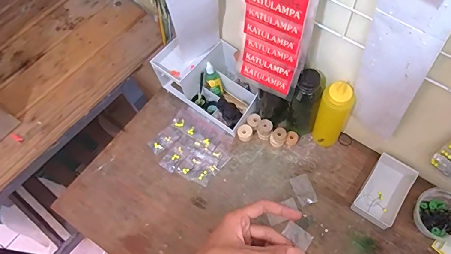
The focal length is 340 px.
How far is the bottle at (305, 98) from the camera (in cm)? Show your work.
Opposite edges: (315, 69), (295, 132)
Physical size ≈ 13.9 cm
Size in the image = √((315 - 295)² + (132 - 69)²) = 66 px
Distance from the camera = focal length · physical size / size in the image = 340 · 13.9 / 66 = 71.6 cm
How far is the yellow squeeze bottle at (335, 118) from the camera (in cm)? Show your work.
Opposite edges: (343, 81), (323, 146)
Physical size ≈ 14.0 cm
Size in the image = √((343 - 323)² + (146 - 81)²) = 68 px
Distance from the camera = focal length · physical size / size in the image = 340 · 14.0 / 68 = 70.0 cm
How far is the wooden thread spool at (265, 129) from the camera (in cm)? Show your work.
Opposite edges: (268, 119), (260, 138)
Physical size ≈ 4.7 cm
Size in the image = √((268 - 260)² + (138 - 119)²) = 21 px
Distance from the camera = focal length · physical size / size in the image = 340 · 4.7 / 21 = 76.1 cm
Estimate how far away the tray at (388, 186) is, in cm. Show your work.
Opposite edges: (403, 162), (368, 220)
Physical size ≈ 14.1 cm
Size in the image = √((403 - 368)² + (220 - 162)²) = 68 px
Distance from the camera = focal length · physical size / size in the image = 340 · 14.1 / 68 = 70.5 cm
